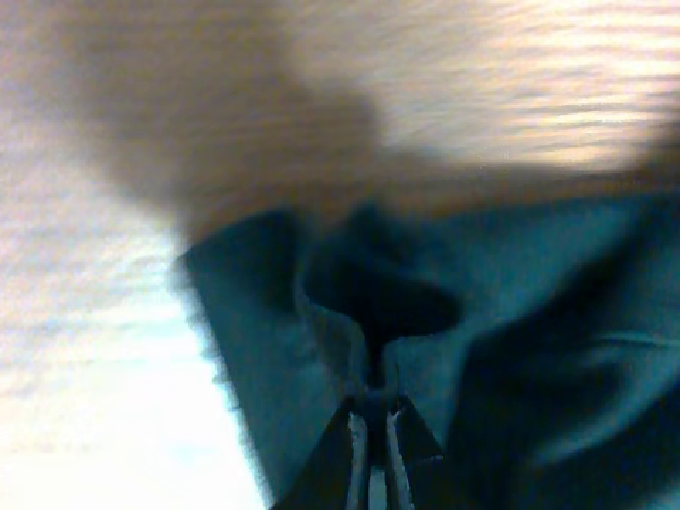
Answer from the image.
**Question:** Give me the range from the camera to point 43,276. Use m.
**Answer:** 0.132

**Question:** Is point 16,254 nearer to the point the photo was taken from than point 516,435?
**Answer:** yes

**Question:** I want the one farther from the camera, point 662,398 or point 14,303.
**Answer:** point 662,398

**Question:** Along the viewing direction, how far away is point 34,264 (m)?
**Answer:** 0.131

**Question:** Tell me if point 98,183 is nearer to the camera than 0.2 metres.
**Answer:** yes

